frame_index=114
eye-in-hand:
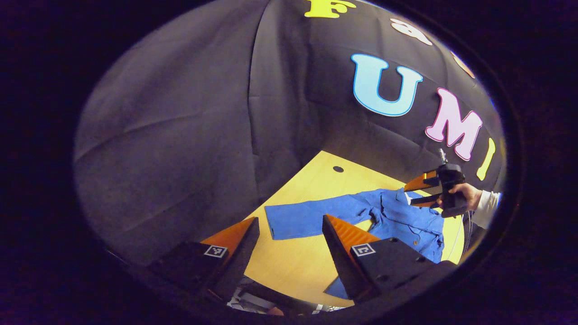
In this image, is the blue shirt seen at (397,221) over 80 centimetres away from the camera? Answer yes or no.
No
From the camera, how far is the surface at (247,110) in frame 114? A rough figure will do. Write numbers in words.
Fifty-eight centimetres
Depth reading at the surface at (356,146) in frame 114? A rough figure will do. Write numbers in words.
Sixty-five centimetres
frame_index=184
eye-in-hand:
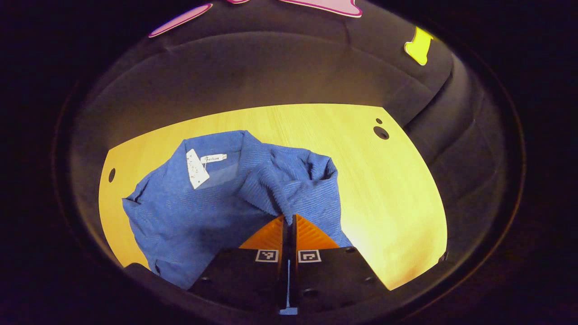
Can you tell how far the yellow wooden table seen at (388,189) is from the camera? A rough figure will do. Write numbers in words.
Twenty-seven centimetres
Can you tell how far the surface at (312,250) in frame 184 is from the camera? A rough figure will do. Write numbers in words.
Eight centimetres
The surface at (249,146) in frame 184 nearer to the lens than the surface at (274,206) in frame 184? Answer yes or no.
No
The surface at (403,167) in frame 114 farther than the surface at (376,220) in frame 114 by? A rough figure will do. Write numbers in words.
Sixteen centimetres
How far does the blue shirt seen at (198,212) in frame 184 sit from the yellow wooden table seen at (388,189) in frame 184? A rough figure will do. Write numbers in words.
Thirty-eight centimetres
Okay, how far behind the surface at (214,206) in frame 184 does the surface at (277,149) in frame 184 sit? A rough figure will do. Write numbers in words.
Six centimetres
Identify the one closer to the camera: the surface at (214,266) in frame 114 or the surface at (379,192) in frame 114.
The surface at (214,266) in frame 114
